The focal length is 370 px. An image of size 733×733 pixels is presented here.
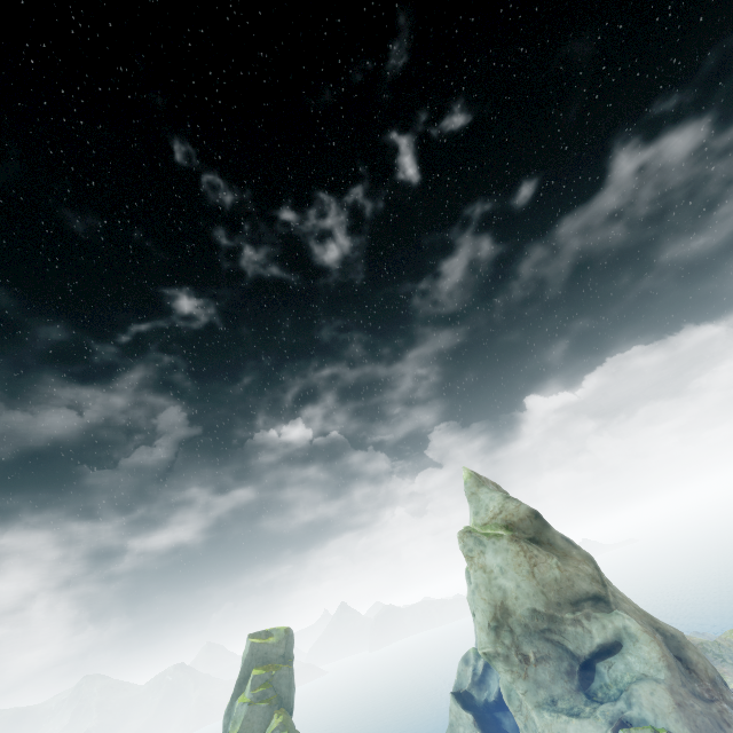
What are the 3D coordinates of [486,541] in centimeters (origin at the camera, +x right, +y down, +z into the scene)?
(1220, 1780, 3734)

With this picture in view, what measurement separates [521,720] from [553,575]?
11941 millimetres

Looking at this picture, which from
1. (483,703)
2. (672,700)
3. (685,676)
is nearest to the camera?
(672,700)

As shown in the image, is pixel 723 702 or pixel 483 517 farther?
pixel 483 517

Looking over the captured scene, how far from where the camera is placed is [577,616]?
31.2 meters

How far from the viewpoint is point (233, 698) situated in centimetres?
4931

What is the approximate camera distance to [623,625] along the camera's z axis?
29.6 m

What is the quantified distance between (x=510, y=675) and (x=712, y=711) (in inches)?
518

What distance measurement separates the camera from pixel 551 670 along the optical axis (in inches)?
1194

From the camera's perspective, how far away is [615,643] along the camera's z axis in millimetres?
29391

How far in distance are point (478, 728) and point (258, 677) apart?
28329 mm

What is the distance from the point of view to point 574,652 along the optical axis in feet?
99.6

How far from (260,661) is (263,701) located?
475cm

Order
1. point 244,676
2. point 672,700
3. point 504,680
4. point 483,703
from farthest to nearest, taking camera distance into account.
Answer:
point 244,676
point 483,703
point 504,680
point 672,700

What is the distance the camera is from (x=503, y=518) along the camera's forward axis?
38344 mm

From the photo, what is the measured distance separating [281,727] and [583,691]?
3594 centimetres

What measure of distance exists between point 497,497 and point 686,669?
1811 cm

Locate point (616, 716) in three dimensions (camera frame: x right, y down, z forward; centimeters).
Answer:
(1763, 2464, 2581)

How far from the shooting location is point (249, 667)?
50938 mm

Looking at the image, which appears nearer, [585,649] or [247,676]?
[585,649]

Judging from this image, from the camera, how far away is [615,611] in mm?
31000

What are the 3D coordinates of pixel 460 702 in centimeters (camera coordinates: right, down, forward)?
(1136, 4041, 4406)

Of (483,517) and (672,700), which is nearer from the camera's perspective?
(672,700)
